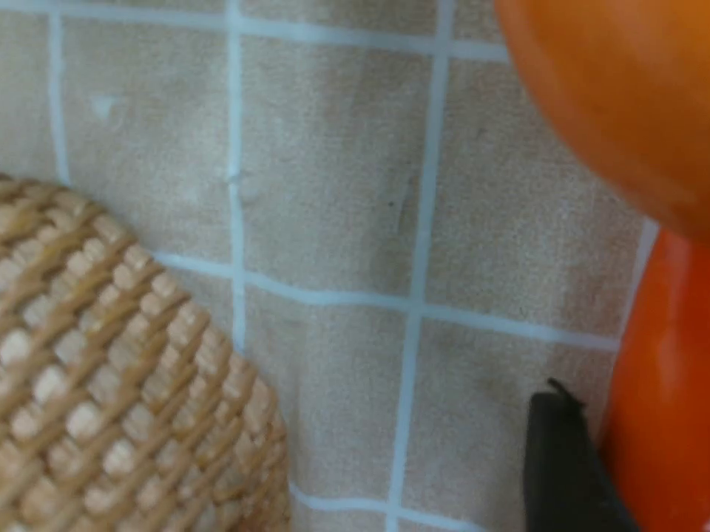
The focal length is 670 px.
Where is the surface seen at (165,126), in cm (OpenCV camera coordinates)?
(-3.5, -2.6, 12.6)

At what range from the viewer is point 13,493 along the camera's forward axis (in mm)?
95

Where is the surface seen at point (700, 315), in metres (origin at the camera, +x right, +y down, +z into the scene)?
(0.050, 0.007, 0.093)

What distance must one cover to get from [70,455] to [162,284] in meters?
0.039

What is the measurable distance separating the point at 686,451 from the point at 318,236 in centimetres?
7.0

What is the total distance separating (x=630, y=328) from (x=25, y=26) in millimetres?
121

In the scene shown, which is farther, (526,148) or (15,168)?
(15,168)

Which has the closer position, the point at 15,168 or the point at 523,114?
the point at 523,114

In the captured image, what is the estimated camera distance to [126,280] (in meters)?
0.128

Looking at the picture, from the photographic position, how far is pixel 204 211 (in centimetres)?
12.9

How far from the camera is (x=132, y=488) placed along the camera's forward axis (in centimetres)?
10.6

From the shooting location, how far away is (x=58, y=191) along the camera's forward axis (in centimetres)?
13.3

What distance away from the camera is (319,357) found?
129mm

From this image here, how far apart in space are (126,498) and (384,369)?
0.048 m

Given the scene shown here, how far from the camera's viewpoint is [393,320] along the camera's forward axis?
12.2cm

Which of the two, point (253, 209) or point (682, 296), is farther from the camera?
point (253, 209)

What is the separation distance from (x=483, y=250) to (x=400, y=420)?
0.123 feet

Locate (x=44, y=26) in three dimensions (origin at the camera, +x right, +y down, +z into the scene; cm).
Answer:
(-5.7, -4.4, 12.8)

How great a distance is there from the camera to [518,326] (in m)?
0.115

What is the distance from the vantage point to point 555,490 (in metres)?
0.085
